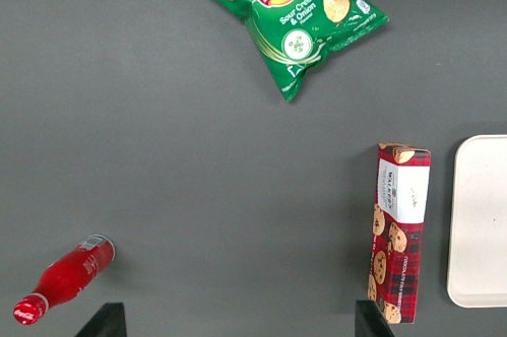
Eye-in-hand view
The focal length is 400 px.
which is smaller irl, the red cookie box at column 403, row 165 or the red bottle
the red bottle
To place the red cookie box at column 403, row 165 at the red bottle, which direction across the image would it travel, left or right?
left
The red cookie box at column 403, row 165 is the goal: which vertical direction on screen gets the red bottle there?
up
